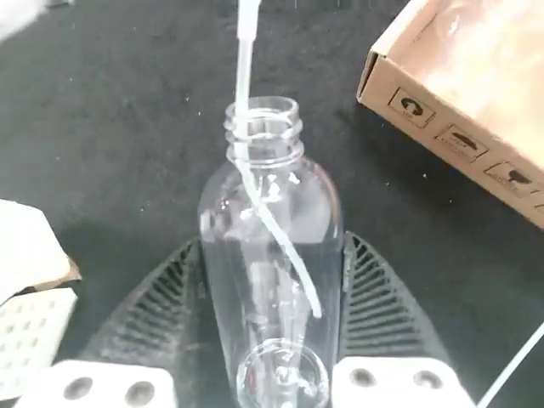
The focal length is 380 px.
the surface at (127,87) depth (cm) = 24.8
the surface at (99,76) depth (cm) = 25.0
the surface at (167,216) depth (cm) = 22.9
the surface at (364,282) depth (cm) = 10.7
